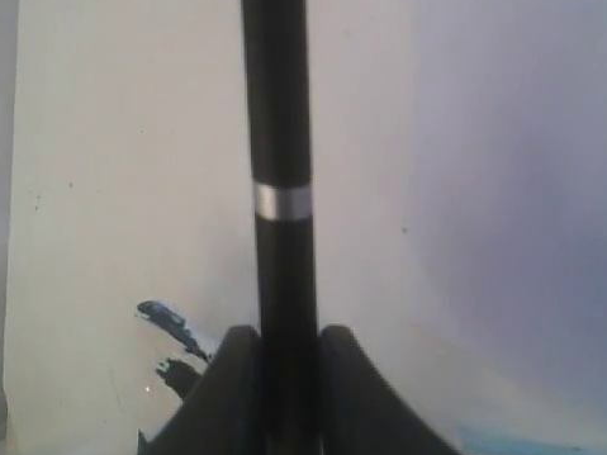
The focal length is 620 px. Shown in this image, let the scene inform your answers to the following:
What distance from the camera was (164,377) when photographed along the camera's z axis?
10.09 inches

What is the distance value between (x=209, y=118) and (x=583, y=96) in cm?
14.2

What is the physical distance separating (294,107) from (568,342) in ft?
0.214

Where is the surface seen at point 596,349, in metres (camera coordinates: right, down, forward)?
(0.049, 0.020, 0.109)

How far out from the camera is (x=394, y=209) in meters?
0.145

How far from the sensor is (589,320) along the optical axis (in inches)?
4.28

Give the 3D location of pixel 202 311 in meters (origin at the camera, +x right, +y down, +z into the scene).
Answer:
(-0.042, 0.034, 0.257)

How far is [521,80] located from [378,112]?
0.039m

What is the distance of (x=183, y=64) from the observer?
0.229 meters

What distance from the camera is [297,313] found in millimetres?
100

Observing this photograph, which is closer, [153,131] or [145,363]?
[153,131]

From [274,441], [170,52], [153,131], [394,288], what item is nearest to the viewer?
[274,441]

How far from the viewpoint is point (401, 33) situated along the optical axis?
0.437 feet

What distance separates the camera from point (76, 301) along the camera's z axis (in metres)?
0.467

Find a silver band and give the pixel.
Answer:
(283, 202)

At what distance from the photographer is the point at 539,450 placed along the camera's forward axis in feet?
0.404

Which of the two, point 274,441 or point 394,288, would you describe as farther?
point 394,288
